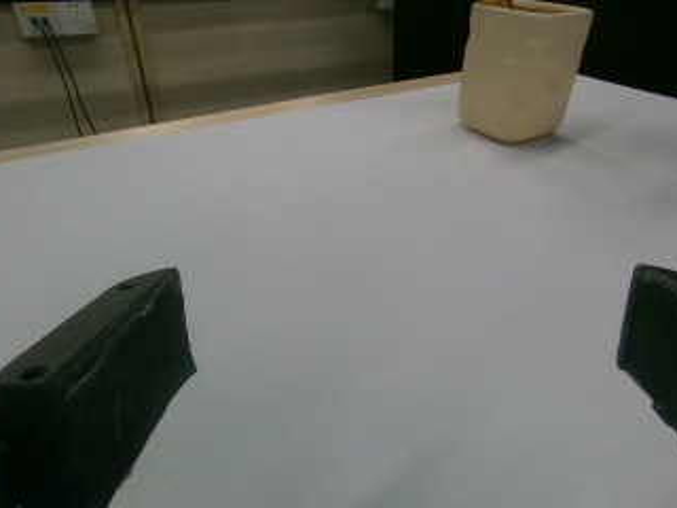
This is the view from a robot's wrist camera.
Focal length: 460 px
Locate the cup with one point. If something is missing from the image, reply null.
(x=523, y=68)

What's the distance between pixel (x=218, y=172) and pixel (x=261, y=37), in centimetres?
133.4

